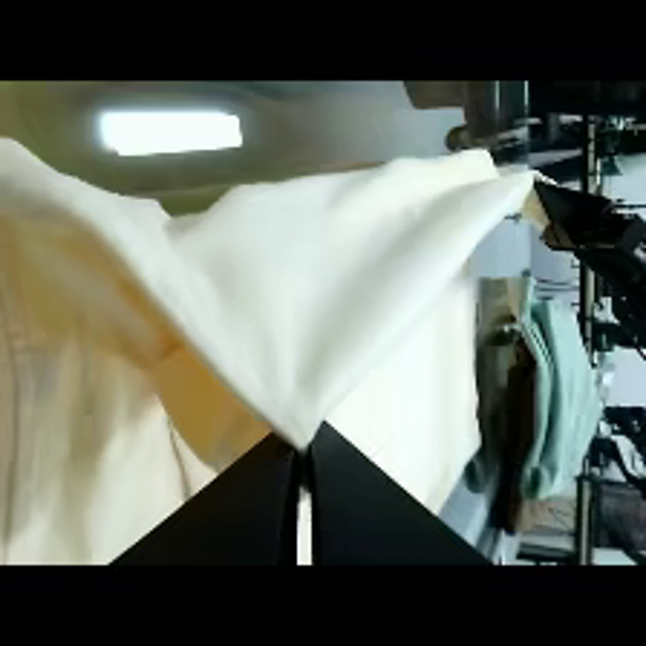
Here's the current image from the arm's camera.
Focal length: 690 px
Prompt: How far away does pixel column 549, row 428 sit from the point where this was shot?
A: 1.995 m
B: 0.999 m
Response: B

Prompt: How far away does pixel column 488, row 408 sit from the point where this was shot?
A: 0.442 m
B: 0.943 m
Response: B

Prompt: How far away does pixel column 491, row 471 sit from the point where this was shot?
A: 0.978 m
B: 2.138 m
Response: A

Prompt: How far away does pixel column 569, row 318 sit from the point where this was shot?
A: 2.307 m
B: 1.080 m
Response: B

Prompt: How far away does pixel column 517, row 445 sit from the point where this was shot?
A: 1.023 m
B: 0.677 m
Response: A

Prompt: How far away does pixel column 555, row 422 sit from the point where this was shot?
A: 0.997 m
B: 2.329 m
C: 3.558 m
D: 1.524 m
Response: A

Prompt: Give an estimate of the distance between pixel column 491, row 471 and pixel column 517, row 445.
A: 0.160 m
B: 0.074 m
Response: B

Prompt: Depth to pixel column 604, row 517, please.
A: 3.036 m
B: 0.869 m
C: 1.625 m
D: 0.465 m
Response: A

